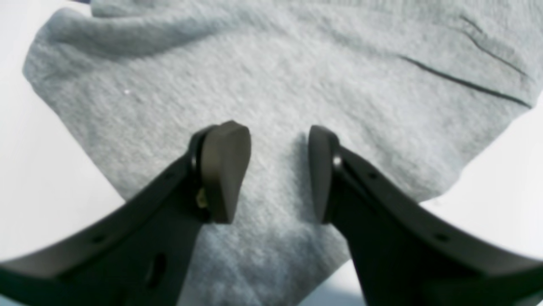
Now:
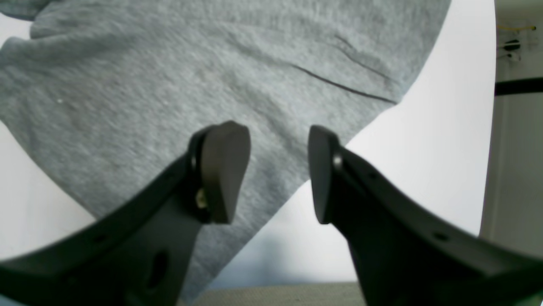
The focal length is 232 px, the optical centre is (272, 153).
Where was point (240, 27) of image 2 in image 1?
[337, 9]
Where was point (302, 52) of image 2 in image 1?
[414, 39]
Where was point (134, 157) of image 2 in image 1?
hidden
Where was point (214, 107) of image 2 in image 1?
[297, 108]
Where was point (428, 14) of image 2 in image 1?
out of view
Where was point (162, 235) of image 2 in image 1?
on the gripper
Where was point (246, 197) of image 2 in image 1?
hidden
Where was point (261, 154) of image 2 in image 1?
hidden
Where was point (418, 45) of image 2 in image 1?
out of view
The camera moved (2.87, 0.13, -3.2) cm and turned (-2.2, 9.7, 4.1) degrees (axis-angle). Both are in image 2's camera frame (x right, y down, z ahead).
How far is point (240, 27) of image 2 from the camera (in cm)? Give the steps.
In image 1: (337, 9)
Lens distortion: small
With the camera's turn undone = (337, 9) rotated by (2.2, -9.7, -4.1) degrees = (287, -2)
Shift in x = 287 - 240 = 47 px
Pixels from centre = 287 - 272 = 15 px
Depth = (focal length * move right - pixels from centre * move ahead) / shift = (232 * 2.87 - 15 * (-3.2)) / 47 = (665.84 - (-48)) / 47 = 713.84 / 47 = 15.2 cm
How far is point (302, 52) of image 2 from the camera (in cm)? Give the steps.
In image 1: (414, 39)
Lens distortion: small
With the camera's turn undone = (414, 39) rotated by (2.2, -9.7, -4.1) degrees = (359, 29)
Shift in x = 359 - 302 = 57 px
Pixels from centre = 359 - 272 = 87 px
Depth = (focal length * move right - pixels from centre * move ahead) / shift = (232 * 2.87 - 87 * (-3.2)) / 57 = (665.84 - (-278.4)) / 57 = 944.24 / 57 = 16.6 cm
